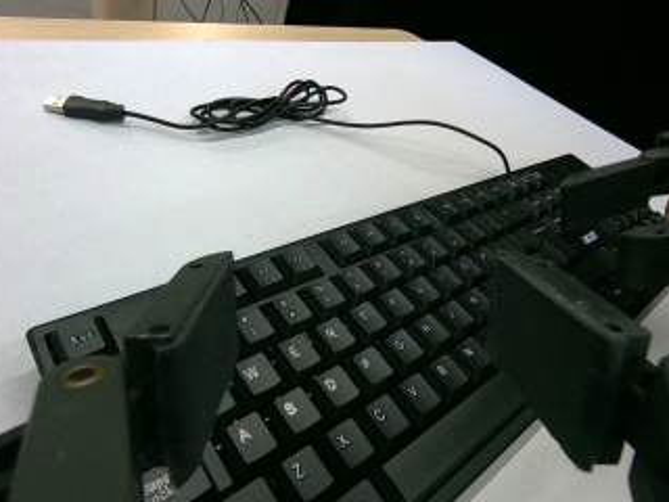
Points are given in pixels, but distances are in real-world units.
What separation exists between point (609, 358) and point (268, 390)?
0.407 ft

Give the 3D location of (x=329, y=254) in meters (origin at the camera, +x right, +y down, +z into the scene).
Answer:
(-0.003, 0.002, 0.232)

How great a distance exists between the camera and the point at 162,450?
0.068 metres

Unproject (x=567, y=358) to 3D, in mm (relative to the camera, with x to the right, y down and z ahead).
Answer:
(39, 18, 76)

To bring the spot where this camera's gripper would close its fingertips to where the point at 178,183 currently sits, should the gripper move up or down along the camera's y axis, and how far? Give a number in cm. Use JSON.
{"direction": "up", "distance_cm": 4.5}

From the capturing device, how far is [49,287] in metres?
0.185

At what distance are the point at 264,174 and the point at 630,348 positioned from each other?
0.245 meters

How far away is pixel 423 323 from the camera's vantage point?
0.699 feet

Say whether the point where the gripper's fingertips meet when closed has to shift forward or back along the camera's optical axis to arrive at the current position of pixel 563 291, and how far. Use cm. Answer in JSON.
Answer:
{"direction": "back", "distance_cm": 3.2}

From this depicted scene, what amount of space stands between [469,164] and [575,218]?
17.6 centimetres

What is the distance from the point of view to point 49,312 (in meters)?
0.177

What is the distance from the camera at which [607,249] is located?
0.311 metres

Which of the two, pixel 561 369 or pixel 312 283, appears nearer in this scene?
pixel 561 369

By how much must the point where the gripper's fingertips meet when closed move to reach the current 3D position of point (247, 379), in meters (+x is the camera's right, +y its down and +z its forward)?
(-0.041, 0.041, 0.054)

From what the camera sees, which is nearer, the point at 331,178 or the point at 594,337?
the point at 594,337

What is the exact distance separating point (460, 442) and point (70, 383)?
15.1cm

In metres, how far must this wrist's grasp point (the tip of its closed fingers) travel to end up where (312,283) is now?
0.099

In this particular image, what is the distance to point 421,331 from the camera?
0.684 ft

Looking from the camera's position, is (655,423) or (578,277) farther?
(578,277)

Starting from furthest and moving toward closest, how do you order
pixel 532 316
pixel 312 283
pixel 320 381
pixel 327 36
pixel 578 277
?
pixel 327 36, pixel 578 277, pixel 312 283, pixel 320 381, pixel 532 316

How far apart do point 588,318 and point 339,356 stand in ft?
0.414

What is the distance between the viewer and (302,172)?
0.986 ft

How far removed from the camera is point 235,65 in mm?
393

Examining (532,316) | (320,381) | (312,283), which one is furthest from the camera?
(312,283)

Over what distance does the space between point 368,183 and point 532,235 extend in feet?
0.367

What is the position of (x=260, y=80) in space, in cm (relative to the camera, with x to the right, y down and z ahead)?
(-6.4, -14.7, 38.7)

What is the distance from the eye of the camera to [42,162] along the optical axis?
239 mm
